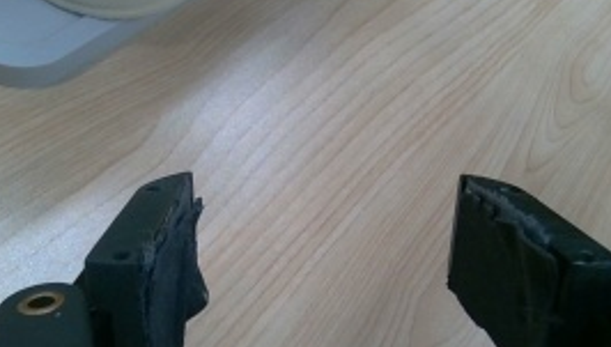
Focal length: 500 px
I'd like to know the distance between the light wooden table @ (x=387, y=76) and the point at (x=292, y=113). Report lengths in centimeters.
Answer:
About 6.0 centimeters.
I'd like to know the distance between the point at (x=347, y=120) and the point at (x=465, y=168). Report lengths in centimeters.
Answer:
About 6.4 centimeters.
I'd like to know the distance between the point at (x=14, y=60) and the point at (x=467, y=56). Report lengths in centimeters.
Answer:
About 22.1 centimeters.
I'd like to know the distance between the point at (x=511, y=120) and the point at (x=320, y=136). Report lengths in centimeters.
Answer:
About 12.0 centimeters.
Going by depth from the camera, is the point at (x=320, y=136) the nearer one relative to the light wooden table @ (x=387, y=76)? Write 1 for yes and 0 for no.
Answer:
1
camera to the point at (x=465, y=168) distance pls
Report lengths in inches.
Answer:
About 9.6 inches.
